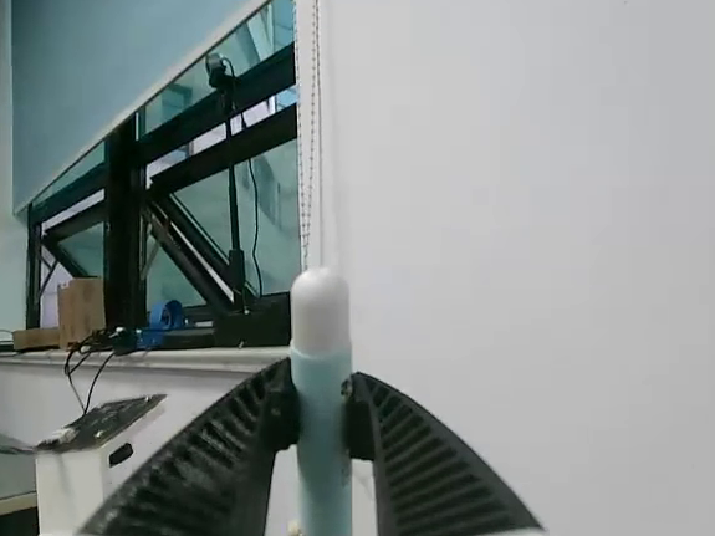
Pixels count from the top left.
depth at the surface at (572, 228): 49.8 centimetres
the surface at (484, 71) z-depth: 55.4 centimetres
the surface at (639, 106) depth beyond the pen at (321, 377): 33.3 centimetres
the surface at (240, 194) observed depth: 108.4 centimetres
camera range to the surface at (495, 360): 55.4 centimetres
the surface at (156, 203) distance from lens: 130.6 centimetres
